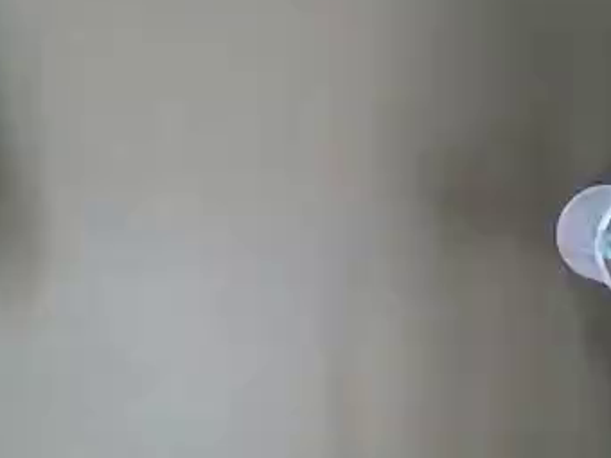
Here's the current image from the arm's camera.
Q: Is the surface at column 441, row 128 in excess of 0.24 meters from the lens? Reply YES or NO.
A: YES.
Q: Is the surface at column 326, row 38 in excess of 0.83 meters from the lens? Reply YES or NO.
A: NO.
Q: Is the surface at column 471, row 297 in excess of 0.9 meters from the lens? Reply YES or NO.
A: NO.
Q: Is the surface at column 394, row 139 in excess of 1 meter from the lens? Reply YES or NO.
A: NO.
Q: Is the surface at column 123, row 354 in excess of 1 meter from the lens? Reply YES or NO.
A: NO.
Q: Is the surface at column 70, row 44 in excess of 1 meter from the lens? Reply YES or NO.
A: NO.
